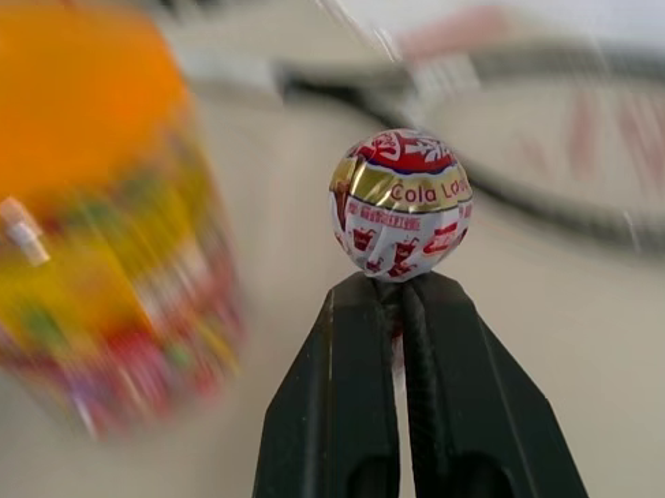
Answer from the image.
Query: depth of the pinkish-silver lollipop located at (400, 203)
(in millimetres)
Result: 83 millimeters
Query: How far is it from the pinkish-silver lollipop located at (400, 203) over to the point at (329, 319)? (in millimetres)
Result: 21 millimeters
Query: Between the point at (374, 243) and the point at (423, 224), how far is it? (in millimetres)
Result: 8 millimeters
Query: Which of these two is further from the camera: the point at (423, 224), the point at (374, 418)?
Result: The point at (423, 224)
Query: Give an estimate of the distance between the point at (374, 418) and the point at (361, 180). (in millimetres)
Result: 39 millimeters
